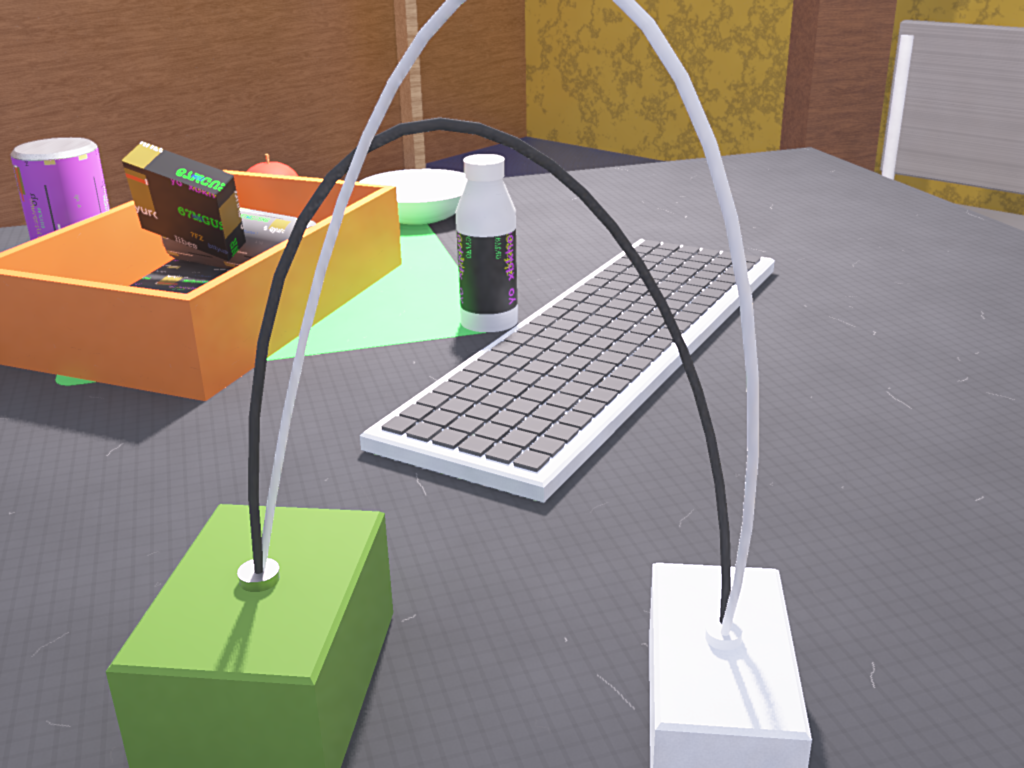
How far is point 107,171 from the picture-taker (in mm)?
3596

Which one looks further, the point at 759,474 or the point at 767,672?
the point at 759,474

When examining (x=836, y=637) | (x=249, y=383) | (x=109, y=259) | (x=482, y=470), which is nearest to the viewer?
(x=836, y=637)

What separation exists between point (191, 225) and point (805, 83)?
90.62 inches

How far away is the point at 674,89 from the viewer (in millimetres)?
4502

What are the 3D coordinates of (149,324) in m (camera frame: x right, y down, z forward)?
(-0.248, -0.041, 0.707)

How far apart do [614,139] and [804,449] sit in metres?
4.342

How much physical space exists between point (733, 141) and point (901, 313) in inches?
147.24

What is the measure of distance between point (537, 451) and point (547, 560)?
0.089 meters

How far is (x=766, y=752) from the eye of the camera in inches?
14.69

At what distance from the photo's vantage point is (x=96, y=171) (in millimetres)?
957

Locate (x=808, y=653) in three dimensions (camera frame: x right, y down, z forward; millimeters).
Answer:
(136, 123, 473)

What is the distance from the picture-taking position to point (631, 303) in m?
0.823

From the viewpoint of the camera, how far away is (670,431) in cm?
66.5

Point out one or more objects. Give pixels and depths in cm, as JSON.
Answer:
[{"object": "box", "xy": [185, 200], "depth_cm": 80.2}, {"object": "bottle", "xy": [486, 248], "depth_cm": 78.7}]

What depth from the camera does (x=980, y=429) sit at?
660 millimetres

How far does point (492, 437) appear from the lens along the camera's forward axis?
62.8cm

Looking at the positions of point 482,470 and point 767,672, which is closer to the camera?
point 767,672
